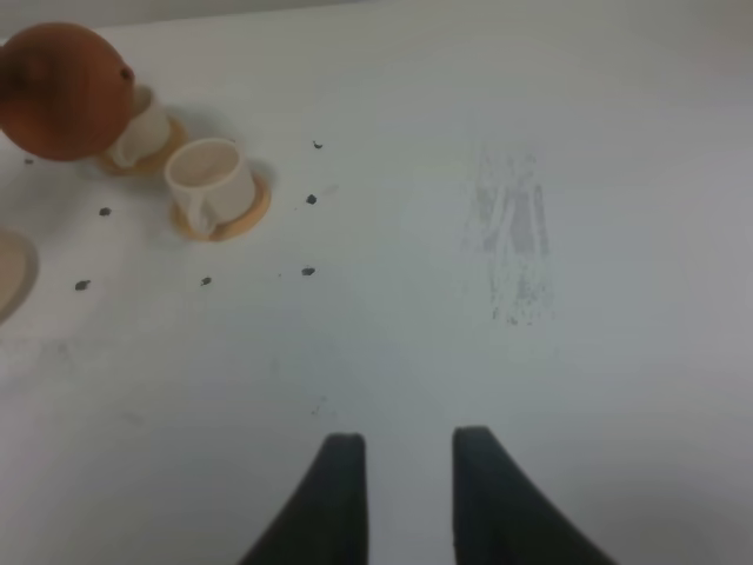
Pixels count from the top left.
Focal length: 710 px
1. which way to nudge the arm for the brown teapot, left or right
left
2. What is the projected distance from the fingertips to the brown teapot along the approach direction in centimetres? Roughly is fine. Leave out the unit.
34
